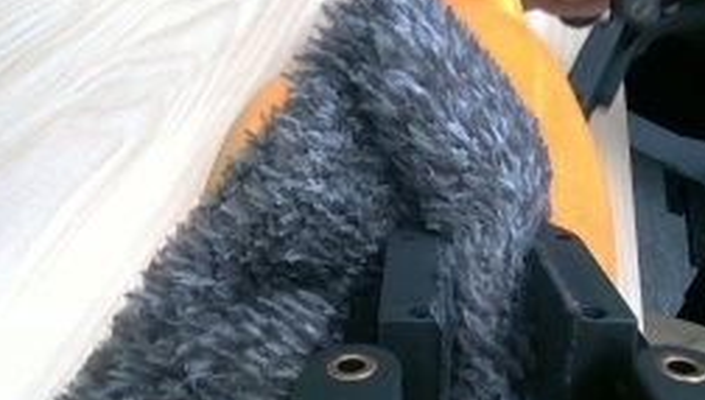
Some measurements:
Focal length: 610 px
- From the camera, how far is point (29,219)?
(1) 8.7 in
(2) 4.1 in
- (1)
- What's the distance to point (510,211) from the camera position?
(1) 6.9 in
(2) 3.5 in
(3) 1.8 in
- (2)
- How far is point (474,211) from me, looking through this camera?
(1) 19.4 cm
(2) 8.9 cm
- (2)
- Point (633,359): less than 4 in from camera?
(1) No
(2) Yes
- (2)
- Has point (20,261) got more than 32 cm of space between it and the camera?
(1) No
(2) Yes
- (1)
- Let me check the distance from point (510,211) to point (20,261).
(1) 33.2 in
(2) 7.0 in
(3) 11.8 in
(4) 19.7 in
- (2)
